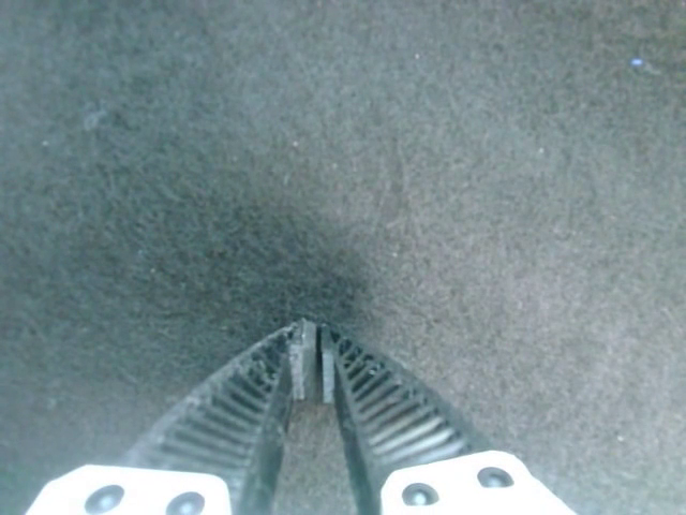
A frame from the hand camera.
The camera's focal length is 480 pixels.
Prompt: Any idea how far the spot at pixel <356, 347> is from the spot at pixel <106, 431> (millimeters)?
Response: 88 mm or so.

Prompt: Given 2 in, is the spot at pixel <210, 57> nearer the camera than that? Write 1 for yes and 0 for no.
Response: 0

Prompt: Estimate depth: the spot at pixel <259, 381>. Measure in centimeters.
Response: About 10.8 cm from the camera.

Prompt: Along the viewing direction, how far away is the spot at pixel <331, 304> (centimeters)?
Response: The depth is 14.8 cm.

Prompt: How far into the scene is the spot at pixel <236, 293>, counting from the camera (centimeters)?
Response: It's about 14.7 cm away.

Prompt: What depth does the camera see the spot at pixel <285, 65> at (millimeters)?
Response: The depth is 139 mm.

